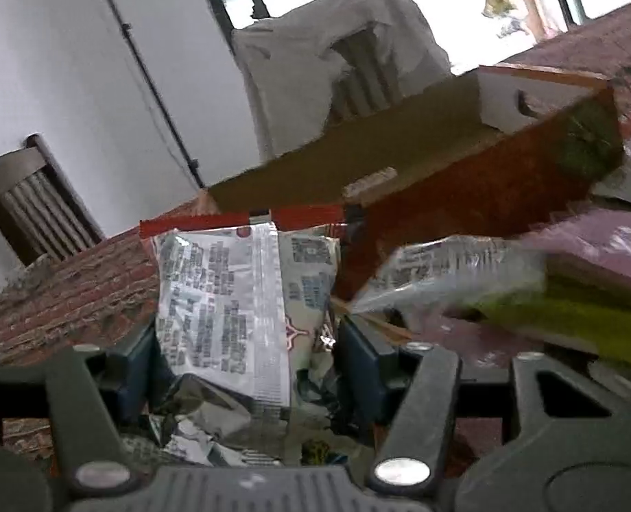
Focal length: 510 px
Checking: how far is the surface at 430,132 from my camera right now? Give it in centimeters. Looks like 53.7 cm.
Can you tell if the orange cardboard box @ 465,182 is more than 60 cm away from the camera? No
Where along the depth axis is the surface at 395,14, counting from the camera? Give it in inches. 48.0 in from the camera.
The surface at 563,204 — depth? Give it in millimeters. Roughly 343 mm.
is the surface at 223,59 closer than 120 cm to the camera No
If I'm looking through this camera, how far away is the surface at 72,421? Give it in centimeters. Looks like 7.0 cm.
